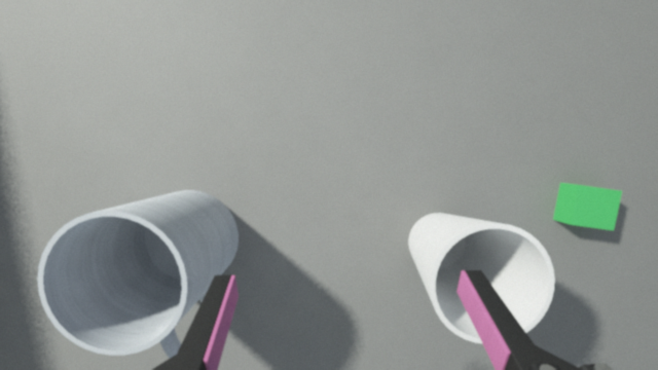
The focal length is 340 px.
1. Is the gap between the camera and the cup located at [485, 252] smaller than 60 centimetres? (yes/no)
Yes.
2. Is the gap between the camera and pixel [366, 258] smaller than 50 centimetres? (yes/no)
Yes.
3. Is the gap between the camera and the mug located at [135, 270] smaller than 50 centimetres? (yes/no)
Yes.
